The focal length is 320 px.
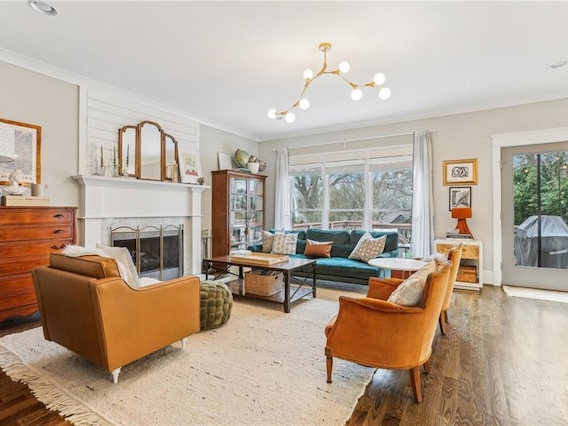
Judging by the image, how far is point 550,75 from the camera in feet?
11.8

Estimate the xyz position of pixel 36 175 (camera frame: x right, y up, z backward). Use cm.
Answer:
(-260, 39, -337)

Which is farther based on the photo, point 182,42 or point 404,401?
point 182,42

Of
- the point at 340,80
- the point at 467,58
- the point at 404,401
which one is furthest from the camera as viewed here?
the point at 340,80

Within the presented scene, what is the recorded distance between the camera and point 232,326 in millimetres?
2978

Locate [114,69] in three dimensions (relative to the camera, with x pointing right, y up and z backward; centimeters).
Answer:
(-185, 157, -350)

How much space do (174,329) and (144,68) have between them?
9.11ft

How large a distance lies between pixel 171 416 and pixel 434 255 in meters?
1.98

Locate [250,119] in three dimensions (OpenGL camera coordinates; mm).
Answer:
(-562, 1580, -5373)

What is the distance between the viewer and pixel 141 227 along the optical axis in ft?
14.4

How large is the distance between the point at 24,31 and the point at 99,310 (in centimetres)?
262

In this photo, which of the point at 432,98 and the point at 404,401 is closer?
the point at 404,401

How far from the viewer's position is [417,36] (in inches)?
110

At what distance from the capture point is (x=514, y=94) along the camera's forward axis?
13.7 ft

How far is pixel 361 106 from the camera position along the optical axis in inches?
185

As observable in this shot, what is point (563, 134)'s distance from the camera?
4127 millimetres

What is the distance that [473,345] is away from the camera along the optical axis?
259 centimetres

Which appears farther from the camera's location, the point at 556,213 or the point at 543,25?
the point at 556,213

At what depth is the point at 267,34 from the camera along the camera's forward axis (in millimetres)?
2775

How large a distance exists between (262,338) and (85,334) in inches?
51.6

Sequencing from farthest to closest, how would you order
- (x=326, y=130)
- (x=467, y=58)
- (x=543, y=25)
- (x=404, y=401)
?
(x=326, y=130), (x=467, y=58), (x=543, y=25), (x=404, y=401)

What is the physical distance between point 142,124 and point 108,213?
1311mm

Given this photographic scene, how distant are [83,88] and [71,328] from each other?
2914 mm
